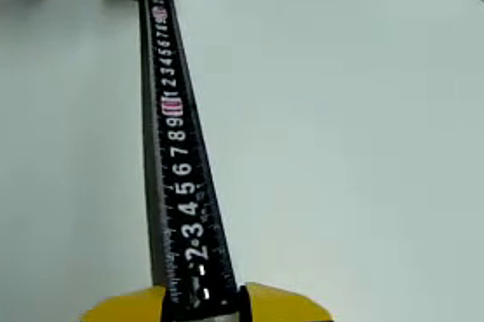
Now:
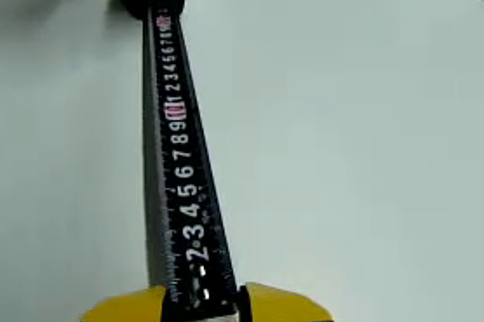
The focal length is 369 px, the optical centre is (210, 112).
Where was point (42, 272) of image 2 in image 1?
[44, 249]
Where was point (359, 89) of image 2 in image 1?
[357, 67]
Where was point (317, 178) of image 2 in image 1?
[320, 151]
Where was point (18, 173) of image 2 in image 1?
[18, 152]
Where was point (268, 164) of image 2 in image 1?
[271, 138]
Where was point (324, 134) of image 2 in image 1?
[325, 110]
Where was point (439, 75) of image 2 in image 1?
[435, 56]
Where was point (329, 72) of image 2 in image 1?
[327, 51]
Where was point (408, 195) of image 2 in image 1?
[410, 168]
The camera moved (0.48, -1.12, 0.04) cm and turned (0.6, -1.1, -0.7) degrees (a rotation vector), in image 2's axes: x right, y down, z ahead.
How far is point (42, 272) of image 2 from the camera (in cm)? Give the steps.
In image 1: (44, 249)
Lens distortion: too large to triangulate
Depth by eye ≈ 14.4 cm
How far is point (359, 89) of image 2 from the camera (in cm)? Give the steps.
In image 1: (357, 67)
Lens distortion: too large to triangulate
Depth by eye ≈ 23.4 cm
